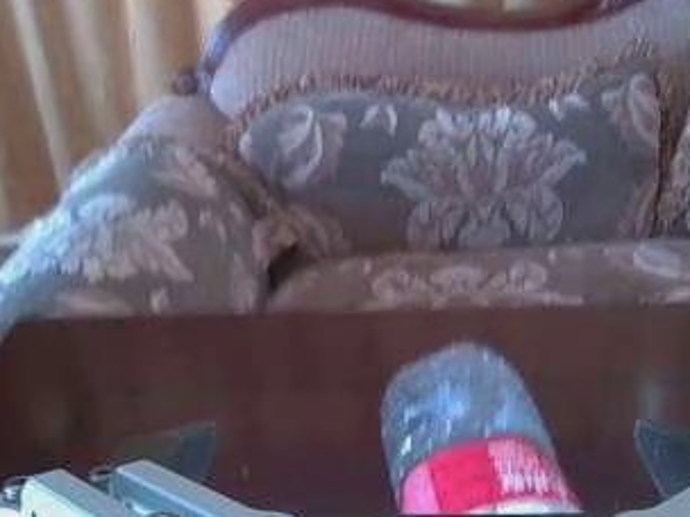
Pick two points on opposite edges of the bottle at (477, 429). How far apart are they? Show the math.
True size ≈ 6.5 cm
Edges: (382, 432), (545, 427)
Size in the image = √((545 − 382)² + (432 − 427)²) = 163 px
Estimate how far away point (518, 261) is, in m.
1.36
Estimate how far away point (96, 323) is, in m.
0.52
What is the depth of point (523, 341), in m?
0.47
